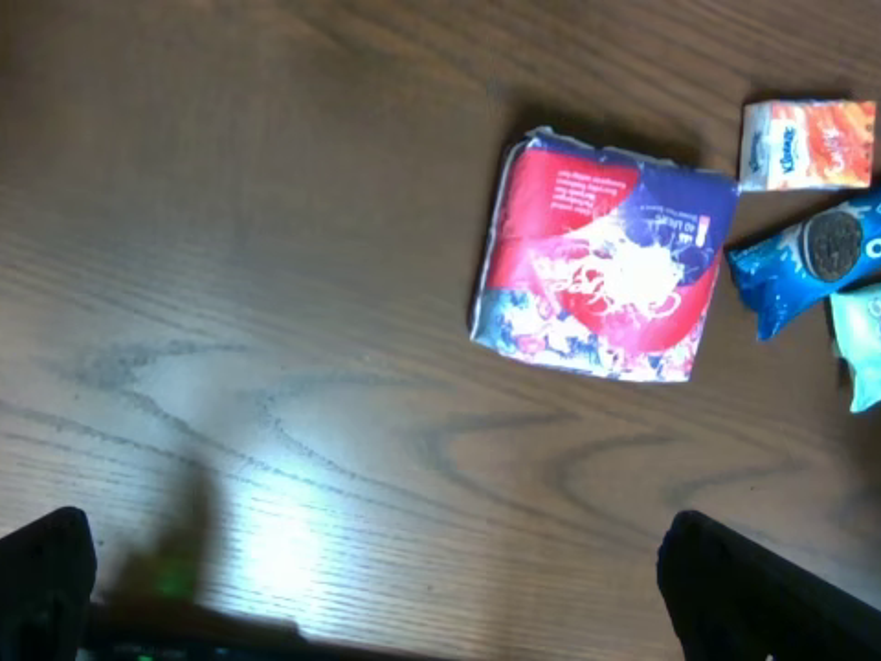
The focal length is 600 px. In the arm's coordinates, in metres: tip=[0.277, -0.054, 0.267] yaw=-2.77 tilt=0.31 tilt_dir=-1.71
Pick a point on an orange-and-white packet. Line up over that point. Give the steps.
Orange-and-white packet: pixel (806, 149)
Spot straight below the gripper: (300, 303)
Error right in the picture ≈ 0.302 m
Error up in the picture ≈ 0.097 m
Picture right, in the arm's axes = (cos(yaw), sin(yaw)) = (cos(-2.77), sin(-2.77)) = (-0.932, -0.363)
Picture up, in the arm's axes = (-sin(yaw), cos(yaw)) = (0.363, -0.932)
Move = error right · picture right + error up · picture up = 0.302 · (-0.932, -0.363) + 0.097 · (0.363, -0.932) = (-0.246, -0.200) m
Target = tip + move = (0.277, -0.054) + (-0.246, -0.200) = (0.031, -0.254) m
Length of the move = √((-0.246)² + (-0.200)²) = 0.317 m
Lined up before moving (within 0.02 m)? 0.317 ≥ 0.02, so no
